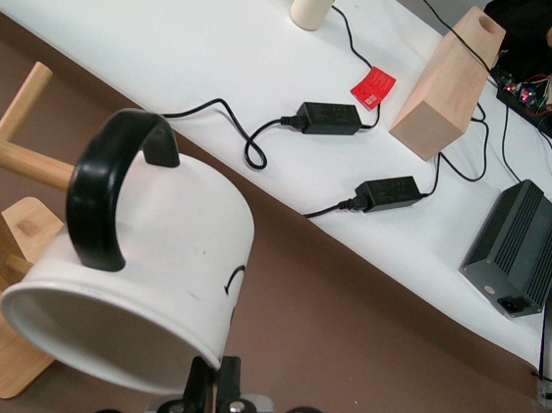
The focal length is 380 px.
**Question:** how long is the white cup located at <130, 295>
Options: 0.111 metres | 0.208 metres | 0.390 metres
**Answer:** 0.111 metres

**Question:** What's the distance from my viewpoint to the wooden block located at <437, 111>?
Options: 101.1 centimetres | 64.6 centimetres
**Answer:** 64.6 centimetres

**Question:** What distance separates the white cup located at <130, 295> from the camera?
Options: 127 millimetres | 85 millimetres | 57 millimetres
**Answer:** 127 millimetres

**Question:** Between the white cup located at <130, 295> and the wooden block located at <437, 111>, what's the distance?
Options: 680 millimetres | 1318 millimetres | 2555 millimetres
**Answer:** 680 millimetres

